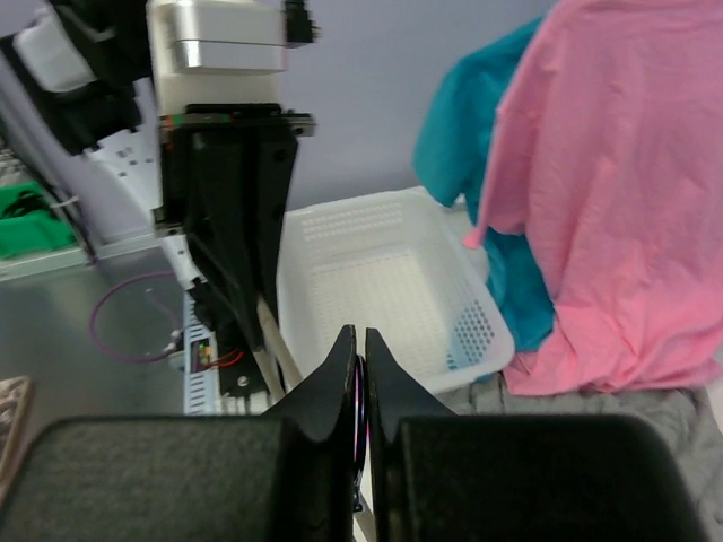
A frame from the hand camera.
Input: Pick the farther one: the surface at (x=355, y=145) or the surface at (x=164, y=111).
Output: surface at (x=355, y=145)
Input: What's the range from the camera to the surface at (x=363, y=213) (millimetres)? Number only.
Output: 719
Input: Let me know the depth of the surface at (x=700, y=420). In millimetres, please. Number only.
Output: 514
